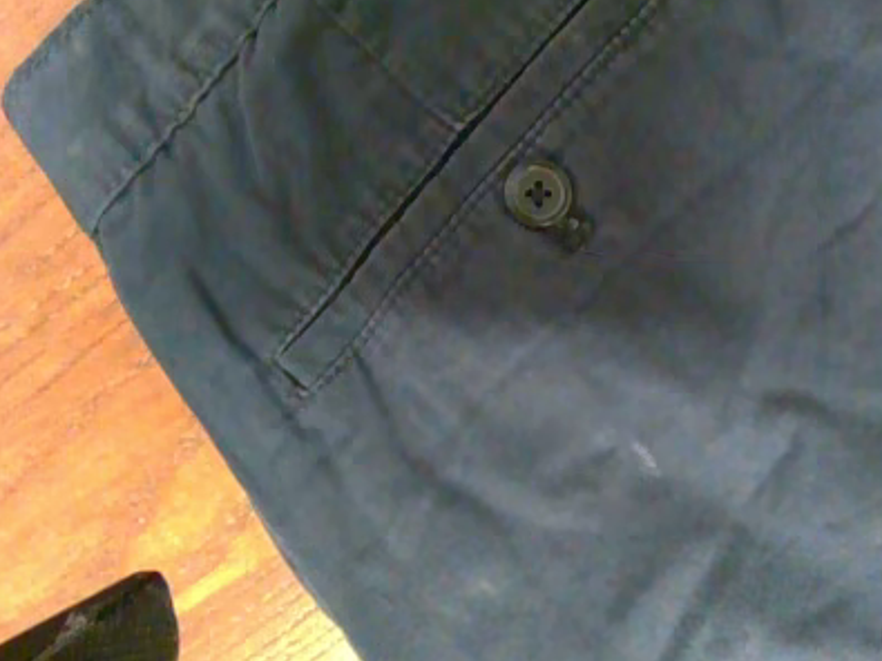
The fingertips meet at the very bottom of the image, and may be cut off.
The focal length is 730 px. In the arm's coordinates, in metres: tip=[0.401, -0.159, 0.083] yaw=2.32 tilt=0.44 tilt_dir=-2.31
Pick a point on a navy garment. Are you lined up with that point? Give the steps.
Navy garment: pixel (604, 454)
Where the gripper would land: (539, 518)
Gap right in the picture ~ 0.015 m
Gap up in the picture ~ 0.015 m
Picture right, in the arm's axes = (cos(yaw), sin(yaw)) = (cos(2.32), sin(2.32)) = (-0.681, 0.732)
Picture up, in the arm's axes = (-sin(yaw), cos(yaw)) = (-0.732, -0.681)
Move = gap right * picture right + gap up * picture up = 0.015 * (-0.681, 0.732) + 0.015 * (-0.732, -0.681) = (-0.021, 0.001) m
Target = tip + move = (0.401, -0.159) + (-0.021, 0.001) = (0.380, -0.158) m
Distance to move = sqrt((-0.021)**2 + 0.001**2) = 0.021 m
Lined up (within 0.02 m)? 0.021 >= 0.02, so no
